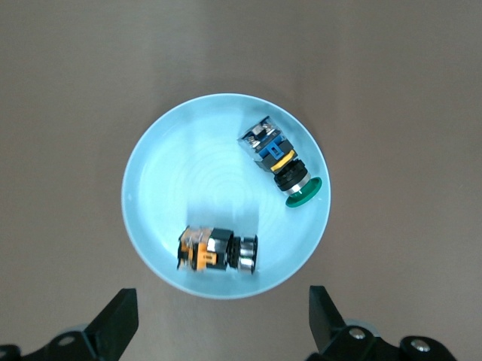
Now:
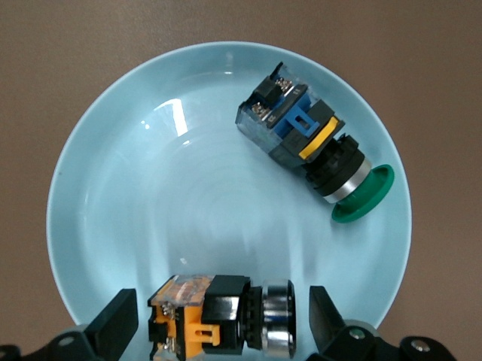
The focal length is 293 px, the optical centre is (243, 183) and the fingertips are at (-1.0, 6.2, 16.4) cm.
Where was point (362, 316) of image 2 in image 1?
[294, 260]
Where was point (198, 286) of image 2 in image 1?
[204, 232]
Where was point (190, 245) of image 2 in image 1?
[200, 209]
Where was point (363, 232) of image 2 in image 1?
[302, 214]
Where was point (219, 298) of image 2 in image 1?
[217, 240]
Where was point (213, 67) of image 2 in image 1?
[228, 105]
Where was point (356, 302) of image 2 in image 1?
[292, 253]
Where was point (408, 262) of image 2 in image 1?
[323, 235]
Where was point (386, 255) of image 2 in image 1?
[313, 228]
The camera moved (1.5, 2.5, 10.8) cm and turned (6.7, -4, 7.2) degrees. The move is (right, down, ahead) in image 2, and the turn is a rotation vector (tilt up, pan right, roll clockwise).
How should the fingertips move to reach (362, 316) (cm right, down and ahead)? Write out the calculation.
In image 1: (294, 260)
Lens distortion: small
With the camera's turn undone = (294, 260) rotated by (-6.7, 4, -7.2) degrees = (330, 291)
Shift in x = 330 − 362 = -32 px
Pixels from centre = 330 − 243 = 87 px
Depth = (focal length × move right − pixels from centre × move ahead) / shift = (293 × 1.5 − 87 × 10.8) / (-32) = (439.5 − 939.6) / (-32) = -500.1 / (-32) = 15.6 cm
Right of the camera = (x − centre x) × depth / focal length = (362 − 243) × 15.6 / 293 = 6.3 cm
Down from the camera = (y − centre y) × depth / focal length = (316 − 183) × 15.6 / 293 = 7.1 cm
From the fingertips = (right, down, depth) − fingertips = (6.3, 7.1, 15.6) − (-1.0, 6.2, 16.4) = (7.3, 0.9, -0.8) cm
Would the fingertips close on that exact spot? no
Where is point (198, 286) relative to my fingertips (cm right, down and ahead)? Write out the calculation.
In image 1: (204, 232)
Lens distortion: small
With the camera's turn undone = (204, 232) rotated by (-6.7, 4, -7.2) degrees = (233, 271)
Shift in x = 233 − 198 = 35 px
Pixels from centre = 233 − 243 = -10 px
Depth = (focal length × move right − pixels from centre × move ahead) / shift = (293 × 1.5 − (-10) × 10.8) / 35 = (439.5 − (-108)) / 35 = 547.5 / 35 = 15.6 cm
Right of the camera = (x − centre x) × depth / focal length = (198 − 243) × 15.6 / 293 = -2.4 cm
Down from the camera = (y − centre y) × depth / focal length = (286 − 183) × 15.6 / 293 = 5.5 cm
From the fingertips = (right, down, depth) − fingertips = (-2.4, 5.5, 15.6) − (-1.0, 6.2, 16.4) = (-1.4, -0.7, -0.8) cm
Would the fingertips close on that exact spot? yes
